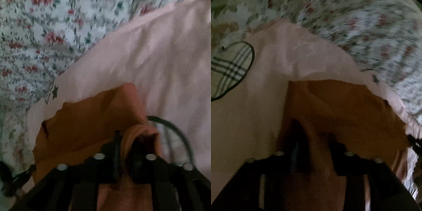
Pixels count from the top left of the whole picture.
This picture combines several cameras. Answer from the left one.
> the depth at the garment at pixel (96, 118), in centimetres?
about 18.8cm
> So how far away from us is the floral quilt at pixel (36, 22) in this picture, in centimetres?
about 17.5cm
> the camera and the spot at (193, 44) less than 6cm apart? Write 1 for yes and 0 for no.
0
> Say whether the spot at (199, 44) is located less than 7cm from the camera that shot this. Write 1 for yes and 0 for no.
0
